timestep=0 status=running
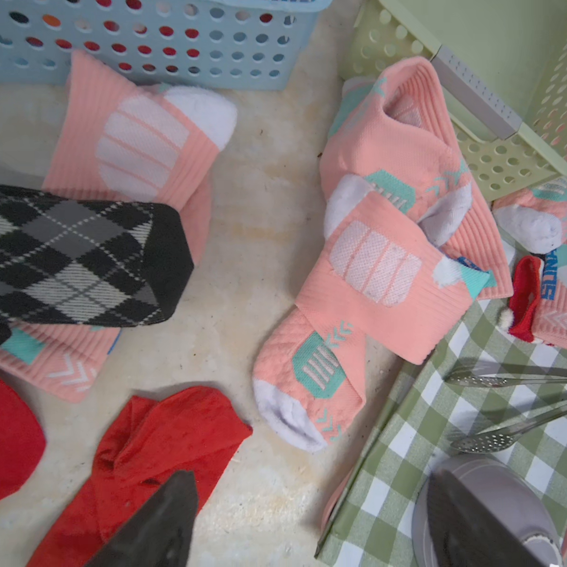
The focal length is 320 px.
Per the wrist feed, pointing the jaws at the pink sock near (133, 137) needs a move up.
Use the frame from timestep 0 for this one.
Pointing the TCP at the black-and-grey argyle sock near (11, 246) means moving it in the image up.
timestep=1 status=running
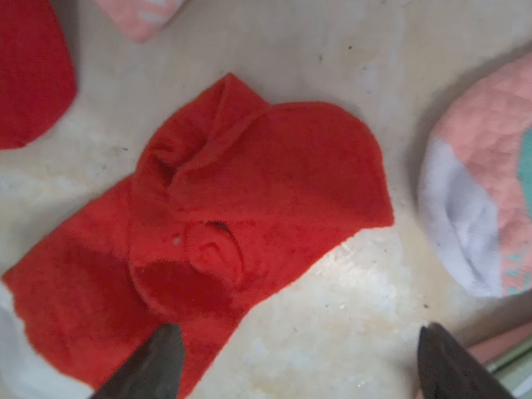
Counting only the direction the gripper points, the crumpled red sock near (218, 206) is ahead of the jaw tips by 38 mm.
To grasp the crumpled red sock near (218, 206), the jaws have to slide left.
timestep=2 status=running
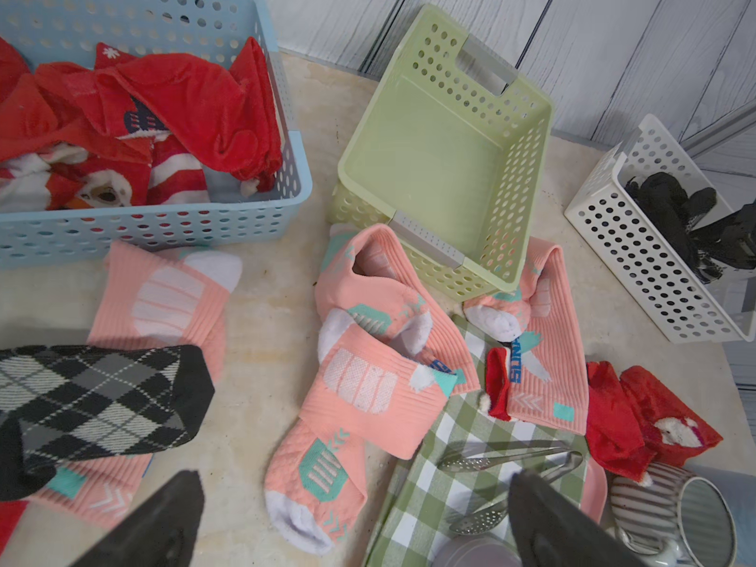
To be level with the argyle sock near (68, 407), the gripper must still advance 102 mm.
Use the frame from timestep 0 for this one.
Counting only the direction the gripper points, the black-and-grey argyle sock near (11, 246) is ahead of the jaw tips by 111 mm.
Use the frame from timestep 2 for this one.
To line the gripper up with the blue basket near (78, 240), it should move 203 mm to the left and 18 mm up.
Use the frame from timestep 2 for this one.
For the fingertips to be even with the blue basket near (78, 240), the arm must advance 172 mm.
